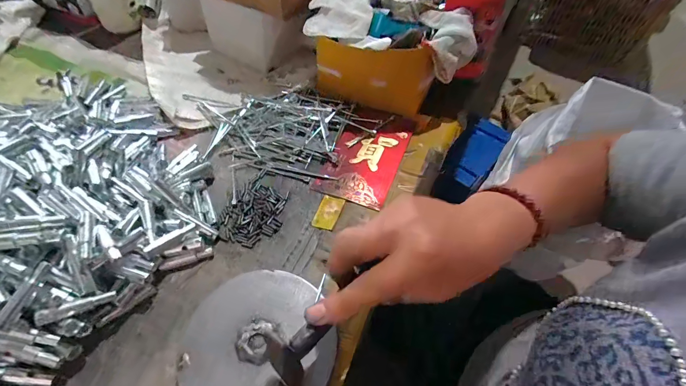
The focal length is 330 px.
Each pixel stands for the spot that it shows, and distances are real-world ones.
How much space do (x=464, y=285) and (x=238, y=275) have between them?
0.669ft

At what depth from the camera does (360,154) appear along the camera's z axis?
42.6cm

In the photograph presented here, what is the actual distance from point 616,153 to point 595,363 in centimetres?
19.3

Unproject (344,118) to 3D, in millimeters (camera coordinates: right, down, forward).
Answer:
(2, -102, 458)

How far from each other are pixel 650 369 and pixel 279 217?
0.32 metres

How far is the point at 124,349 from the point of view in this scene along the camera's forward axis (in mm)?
281

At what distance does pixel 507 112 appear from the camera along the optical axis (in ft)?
4.21

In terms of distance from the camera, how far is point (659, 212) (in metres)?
0.30

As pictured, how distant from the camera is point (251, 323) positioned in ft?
0.94

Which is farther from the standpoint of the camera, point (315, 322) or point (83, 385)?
point (83, 385)

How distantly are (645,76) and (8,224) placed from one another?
2.88m

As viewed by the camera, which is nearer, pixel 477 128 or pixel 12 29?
pixel 12 29

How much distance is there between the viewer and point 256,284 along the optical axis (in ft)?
1.02

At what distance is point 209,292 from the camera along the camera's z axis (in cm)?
30.9

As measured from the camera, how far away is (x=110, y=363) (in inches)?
10.83

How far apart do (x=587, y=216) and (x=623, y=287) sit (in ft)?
0.27

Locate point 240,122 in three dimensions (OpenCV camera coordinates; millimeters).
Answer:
(-140, -96, 453)

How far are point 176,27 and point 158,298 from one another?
495 mm

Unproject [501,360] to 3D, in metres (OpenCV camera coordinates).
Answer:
(0.171, 0.181, 0.360)

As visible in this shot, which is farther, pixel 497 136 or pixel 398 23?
pixel 497 136

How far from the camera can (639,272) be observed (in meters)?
0.27

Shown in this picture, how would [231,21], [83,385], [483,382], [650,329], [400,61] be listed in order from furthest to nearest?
[231,21]
[400,61]
[483,382]
[83,385]
[650,329]

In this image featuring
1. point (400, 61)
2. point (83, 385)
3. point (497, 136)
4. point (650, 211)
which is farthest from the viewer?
point (497, 136)
